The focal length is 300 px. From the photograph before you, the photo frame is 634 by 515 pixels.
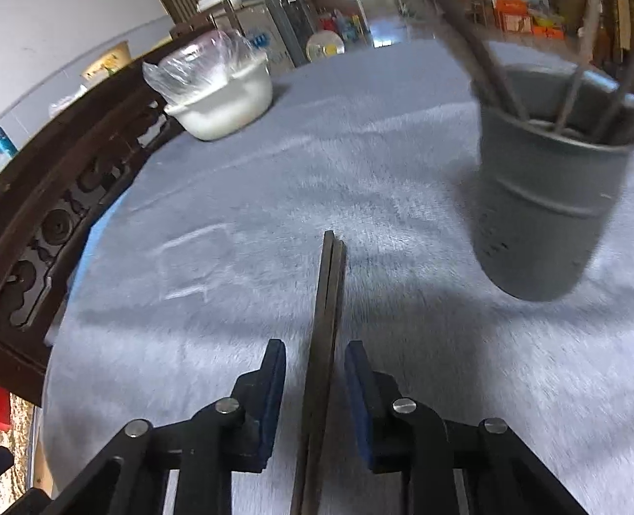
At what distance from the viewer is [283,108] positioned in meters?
0.413

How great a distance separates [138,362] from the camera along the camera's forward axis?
0.194 meters

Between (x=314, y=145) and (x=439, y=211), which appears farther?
(x=314, y=145)

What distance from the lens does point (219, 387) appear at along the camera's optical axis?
0.533 feet

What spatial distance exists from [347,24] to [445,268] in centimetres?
412.6

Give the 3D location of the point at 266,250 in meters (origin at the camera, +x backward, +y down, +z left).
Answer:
(-0.224, -0.006, 0.037)

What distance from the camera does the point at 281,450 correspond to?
0.129 meters

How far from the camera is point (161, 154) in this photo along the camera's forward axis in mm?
490

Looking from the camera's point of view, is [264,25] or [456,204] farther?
[264,25]

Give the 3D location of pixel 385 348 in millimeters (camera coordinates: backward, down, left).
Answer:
(-147, 46, -35)

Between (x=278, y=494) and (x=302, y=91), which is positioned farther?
(x=302, y=91)

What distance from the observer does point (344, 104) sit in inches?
13.91

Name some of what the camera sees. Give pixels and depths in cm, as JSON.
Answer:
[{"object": "grey utensil holder", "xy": [548, 197], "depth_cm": 8.7}]

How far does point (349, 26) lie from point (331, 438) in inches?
165.88

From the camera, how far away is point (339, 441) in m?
0.124

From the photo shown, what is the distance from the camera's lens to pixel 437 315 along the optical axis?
149mm

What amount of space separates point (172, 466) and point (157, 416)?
12.7 cm

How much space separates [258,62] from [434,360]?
0.431m
